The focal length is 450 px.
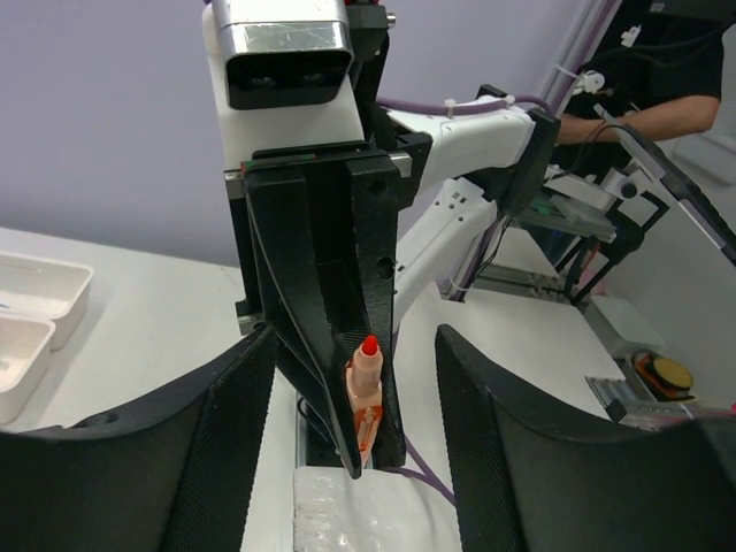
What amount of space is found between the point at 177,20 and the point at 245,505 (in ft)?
2.062

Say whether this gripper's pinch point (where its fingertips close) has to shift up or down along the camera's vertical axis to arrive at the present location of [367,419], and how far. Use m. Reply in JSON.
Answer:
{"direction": "down", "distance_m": 0.029}

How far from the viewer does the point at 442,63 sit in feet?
2.049

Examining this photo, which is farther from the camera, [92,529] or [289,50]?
[289,50]

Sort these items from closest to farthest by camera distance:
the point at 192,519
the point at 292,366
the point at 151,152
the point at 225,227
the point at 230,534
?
1. the point at 192,519
2. the point at 230,534
3. the point at 292,366
4. the point at 151,152
5. the point at 225,227

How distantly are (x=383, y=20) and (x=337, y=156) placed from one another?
52 mm

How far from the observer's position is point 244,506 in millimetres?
109

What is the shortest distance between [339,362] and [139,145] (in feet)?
2.016

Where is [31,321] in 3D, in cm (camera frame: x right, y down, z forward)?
(-36.0, 4.4, 46.4)

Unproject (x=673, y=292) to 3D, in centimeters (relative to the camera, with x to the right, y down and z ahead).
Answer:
(155.4, 6.9, 231.1)

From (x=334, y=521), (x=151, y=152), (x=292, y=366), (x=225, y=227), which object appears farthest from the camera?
(x=225, y=227)

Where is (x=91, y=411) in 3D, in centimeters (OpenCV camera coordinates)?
(-30.1, 14.0, 47.1)

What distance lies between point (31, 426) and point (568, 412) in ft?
1.760

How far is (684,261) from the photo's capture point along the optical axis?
2.254m

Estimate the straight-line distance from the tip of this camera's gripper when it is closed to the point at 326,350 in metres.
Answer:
0.031

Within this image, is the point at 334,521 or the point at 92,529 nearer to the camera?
the point at 92,529

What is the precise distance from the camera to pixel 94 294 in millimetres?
598

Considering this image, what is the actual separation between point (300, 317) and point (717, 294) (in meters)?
2.572

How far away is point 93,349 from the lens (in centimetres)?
53.2

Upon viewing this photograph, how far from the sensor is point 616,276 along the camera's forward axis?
2601 millimetres

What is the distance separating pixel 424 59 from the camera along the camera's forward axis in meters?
0.619

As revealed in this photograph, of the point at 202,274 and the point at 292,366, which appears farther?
the point at 202,274

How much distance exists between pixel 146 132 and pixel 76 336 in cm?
29.7

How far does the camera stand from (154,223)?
71.7 centimetres

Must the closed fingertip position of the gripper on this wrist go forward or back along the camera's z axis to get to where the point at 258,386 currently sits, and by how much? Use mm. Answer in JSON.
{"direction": "back", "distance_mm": 26}

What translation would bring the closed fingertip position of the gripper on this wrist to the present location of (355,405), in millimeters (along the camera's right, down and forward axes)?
(1, 23, 21)

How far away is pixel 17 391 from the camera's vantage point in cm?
42.0
